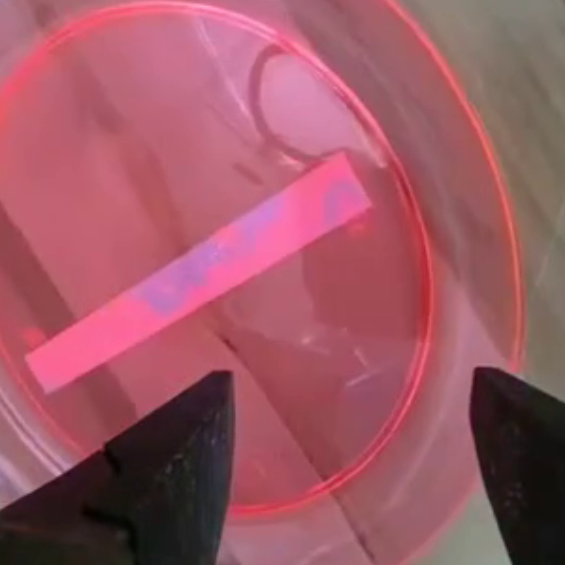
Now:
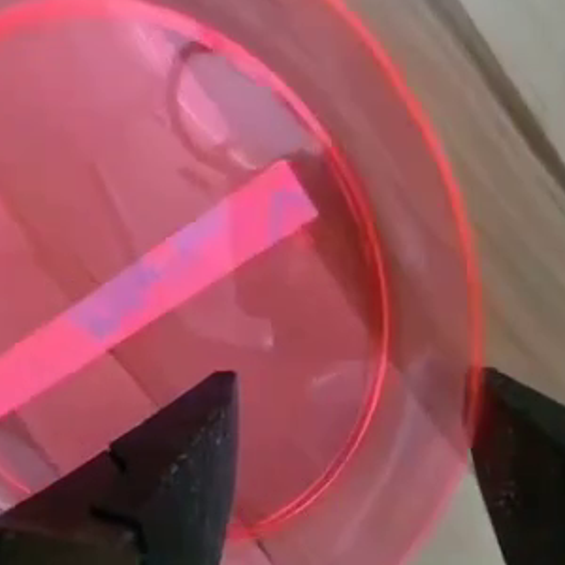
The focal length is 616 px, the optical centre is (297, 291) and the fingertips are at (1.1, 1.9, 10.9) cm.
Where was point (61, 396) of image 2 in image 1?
[123, 366]
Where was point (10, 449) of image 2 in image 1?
[71, 413]
